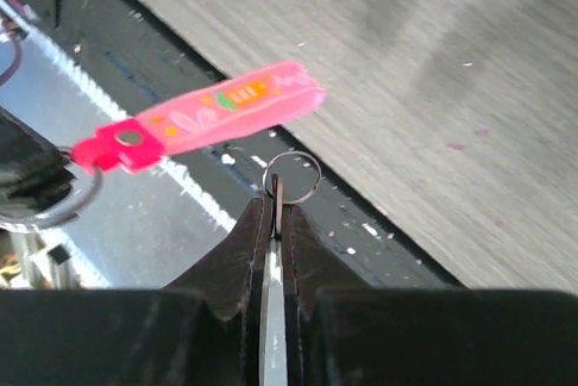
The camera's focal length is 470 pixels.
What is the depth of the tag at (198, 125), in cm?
15.7
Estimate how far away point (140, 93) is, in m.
0.38
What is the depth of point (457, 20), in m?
0.20
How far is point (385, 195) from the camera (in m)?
0.27
